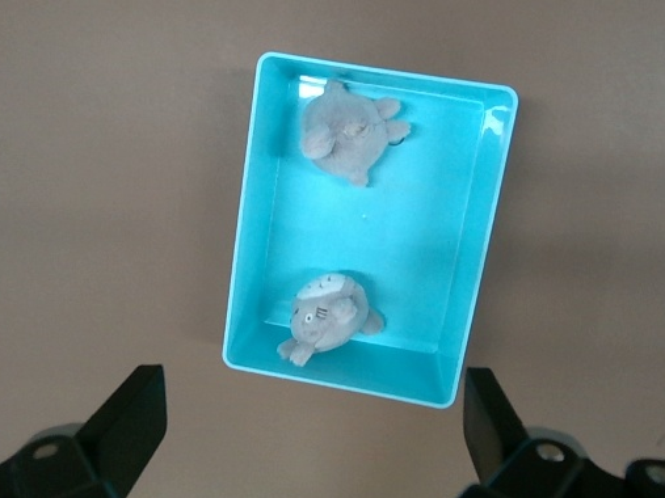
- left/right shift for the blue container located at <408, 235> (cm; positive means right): 8.1
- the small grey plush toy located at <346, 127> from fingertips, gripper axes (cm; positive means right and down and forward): [1.0, -11.0, 37.1]
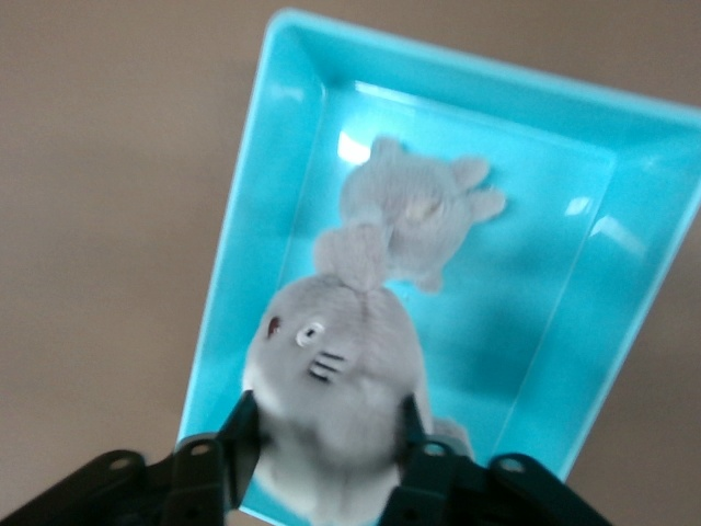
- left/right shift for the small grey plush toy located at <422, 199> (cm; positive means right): 4.8
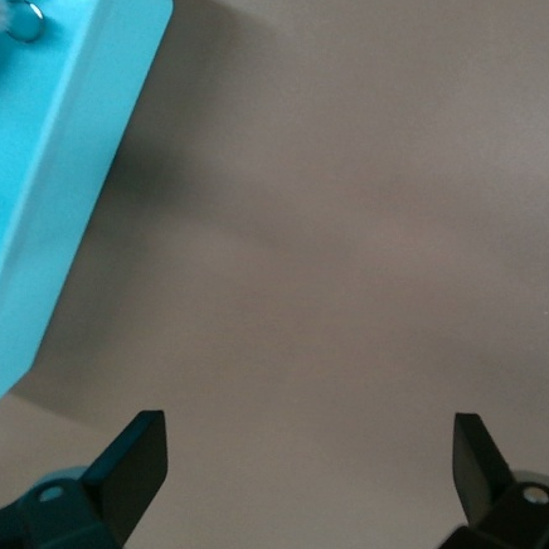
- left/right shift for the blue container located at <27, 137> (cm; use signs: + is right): -19.7
